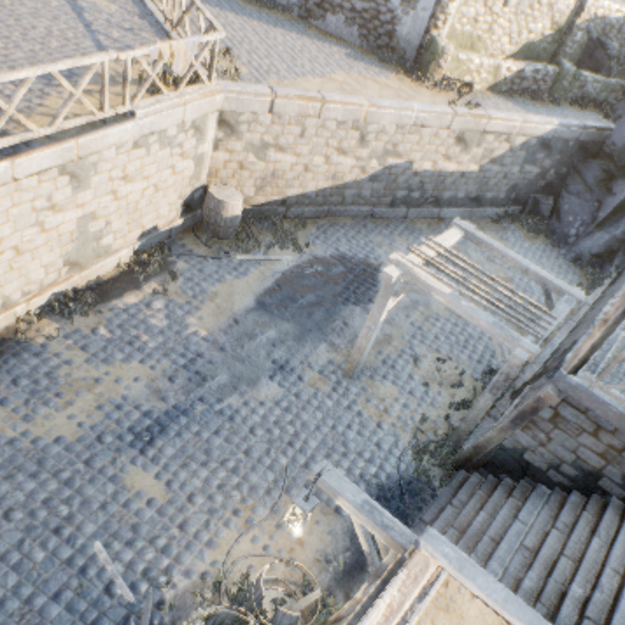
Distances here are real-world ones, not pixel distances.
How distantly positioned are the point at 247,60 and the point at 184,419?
35.2 feet

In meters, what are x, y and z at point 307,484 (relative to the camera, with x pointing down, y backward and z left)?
(3.23, -10.08, 0.11)

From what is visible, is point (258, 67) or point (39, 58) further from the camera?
point (258, 67)

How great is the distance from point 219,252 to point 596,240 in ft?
43.6

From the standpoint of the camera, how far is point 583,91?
23670mm

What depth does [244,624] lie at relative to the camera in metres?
7.60

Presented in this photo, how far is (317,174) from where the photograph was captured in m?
17.2

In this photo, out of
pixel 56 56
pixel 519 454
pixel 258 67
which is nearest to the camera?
pixel 519 454

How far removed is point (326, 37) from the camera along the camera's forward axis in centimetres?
2069

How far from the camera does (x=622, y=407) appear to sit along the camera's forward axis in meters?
8.97

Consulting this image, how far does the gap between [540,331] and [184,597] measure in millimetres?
7675

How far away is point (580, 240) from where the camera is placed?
20.9 metres

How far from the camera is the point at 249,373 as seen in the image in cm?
1193

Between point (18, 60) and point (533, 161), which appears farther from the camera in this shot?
point (533, 161)

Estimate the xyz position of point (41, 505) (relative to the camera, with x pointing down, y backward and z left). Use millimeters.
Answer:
(3049, -8307, 4305)

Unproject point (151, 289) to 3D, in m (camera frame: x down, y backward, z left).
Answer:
(-0.45, -13.19, 3.77)

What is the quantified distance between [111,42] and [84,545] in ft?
39.9

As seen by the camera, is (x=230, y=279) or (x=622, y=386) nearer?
(x=622, y=386)

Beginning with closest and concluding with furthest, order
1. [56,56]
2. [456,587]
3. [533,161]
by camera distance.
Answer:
[456,587]
[56,56]
[533,161]

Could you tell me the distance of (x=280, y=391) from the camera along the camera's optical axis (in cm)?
1178

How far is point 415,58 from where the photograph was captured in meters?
20.3

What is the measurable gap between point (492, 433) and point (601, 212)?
1343cm

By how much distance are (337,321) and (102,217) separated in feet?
19.4
